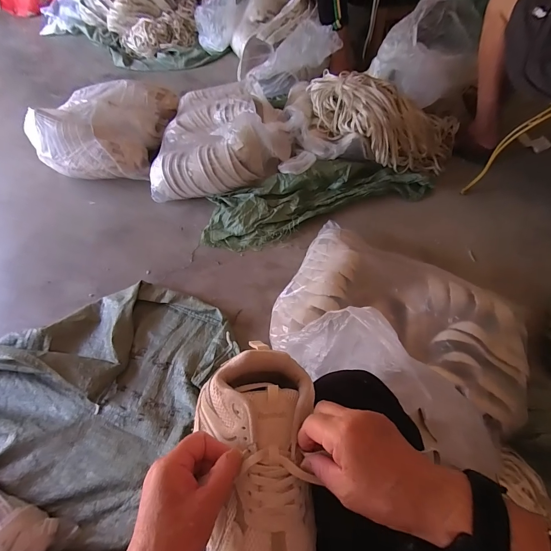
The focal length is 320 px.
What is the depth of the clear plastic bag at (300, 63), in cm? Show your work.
Endpoints: (265, 96), (334, 31)
Physical size: about 38.1 cm
Apparent size = sqrt((334 - 265)^2 + (96 - 31)^2) = 95 px
Distance = focal length * physical size / apparent size = 320 * 38.1 / 95 = 128.3 cm
